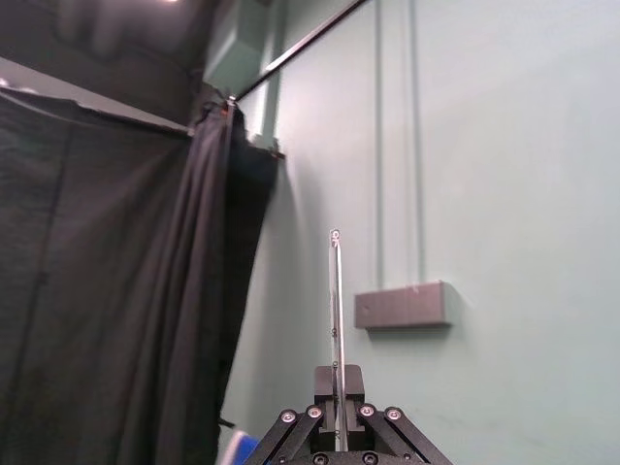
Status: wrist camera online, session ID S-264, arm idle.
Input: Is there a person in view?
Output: No, there is no person in view.
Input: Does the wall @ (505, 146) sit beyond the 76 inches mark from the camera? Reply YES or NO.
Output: NO
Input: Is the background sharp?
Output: No, the background looks soft and slightly blurry.
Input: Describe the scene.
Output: A black gripper at the bottom of the view has a thin, clear or shiny stick standing upright at its center. Behind it is a pale greenish wall with a grey box mounted on it and thin vertical conduits running up from the box. A dark curtain hangs on the left below a dark ceiling.
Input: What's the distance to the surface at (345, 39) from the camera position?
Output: The distance between the camera and the surface at (345, 39) comes out to 55 inches.
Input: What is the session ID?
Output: S-264
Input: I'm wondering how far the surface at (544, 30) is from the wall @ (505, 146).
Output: Measured in 3D, the distance from the wall @ (505, 146) to the surface at (544, 30) is 10 inches.
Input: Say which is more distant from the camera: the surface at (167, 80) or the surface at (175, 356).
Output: Of the pair the surface at (167, 80) and the surface at (175, 356), the one farther out is the surface at (167, 80).
